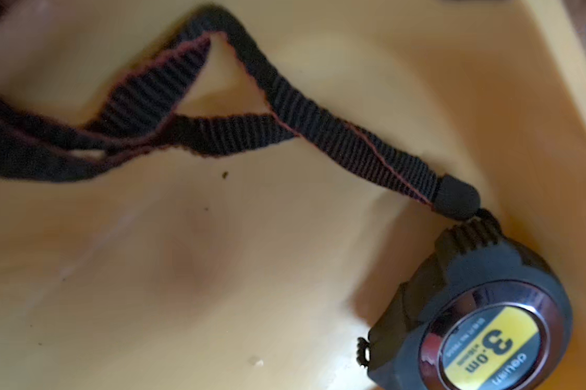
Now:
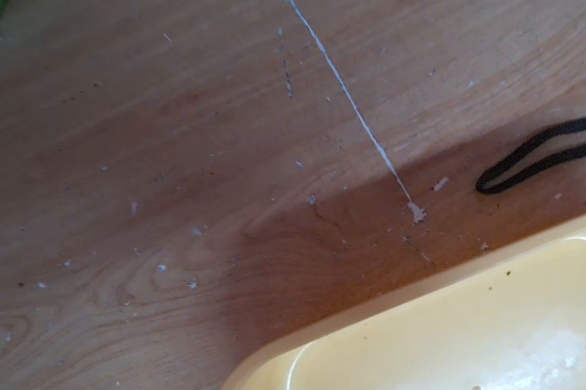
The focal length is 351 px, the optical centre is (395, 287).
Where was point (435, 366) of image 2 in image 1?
out of view
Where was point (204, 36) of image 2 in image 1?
out of view
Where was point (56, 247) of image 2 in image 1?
out of view
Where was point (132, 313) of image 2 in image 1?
out of view
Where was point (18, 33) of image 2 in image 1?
out of view
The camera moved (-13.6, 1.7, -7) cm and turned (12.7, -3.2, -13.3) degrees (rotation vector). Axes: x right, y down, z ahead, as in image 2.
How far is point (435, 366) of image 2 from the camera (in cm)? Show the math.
Match in image 1: out of view, so can't triangulate
Depth by eye ≈ 20.8 cm
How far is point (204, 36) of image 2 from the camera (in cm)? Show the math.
Match in image 1: out of view, so can't triangulate
Depth by eye ≈ 17.6 cm
